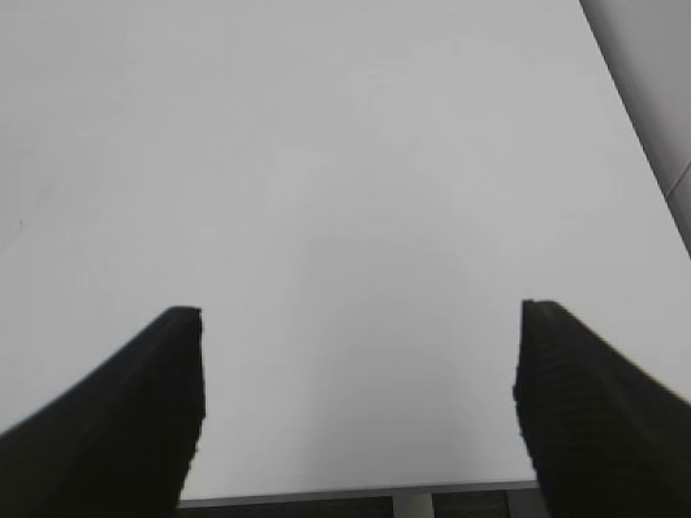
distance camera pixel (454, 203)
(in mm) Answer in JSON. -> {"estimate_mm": 448}
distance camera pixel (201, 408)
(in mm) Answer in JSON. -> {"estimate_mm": 119}
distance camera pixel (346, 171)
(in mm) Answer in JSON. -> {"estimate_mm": 461}
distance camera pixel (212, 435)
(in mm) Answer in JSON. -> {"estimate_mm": 361}
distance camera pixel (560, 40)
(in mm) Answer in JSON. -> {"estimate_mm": 545}
